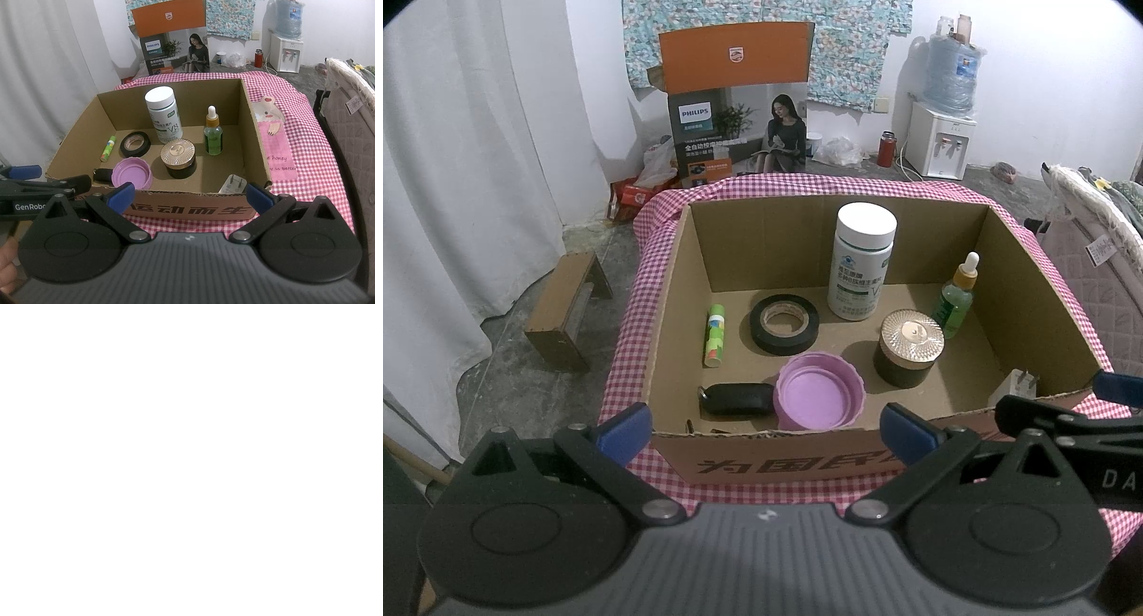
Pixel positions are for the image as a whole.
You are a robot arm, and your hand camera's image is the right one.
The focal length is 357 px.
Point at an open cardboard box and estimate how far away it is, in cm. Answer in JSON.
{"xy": [677, 303], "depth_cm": 25.9}
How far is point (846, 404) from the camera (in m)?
0.304
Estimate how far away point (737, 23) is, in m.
0.739
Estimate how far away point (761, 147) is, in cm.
108.7
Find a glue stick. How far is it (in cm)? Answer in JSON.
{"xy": [715, 334], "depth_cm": 34.0}
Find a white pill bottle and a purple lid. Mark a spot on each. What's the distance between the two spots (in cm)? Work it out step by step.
White pill bottle: pixel (862, 262), depth ~ 30.6 cm
Purple lid: pixel (818, 391), depth ~ 30.8 cm
Offset in the image plane ~ 12.1 cm
Depth offset = 30.8 - 30.6 = 0.2 cm
Total distance = sqrt(offset in the image plane**2 + depth offset**2) = sqrt(12.1**2 + 0.2**2) = 12.1 cm
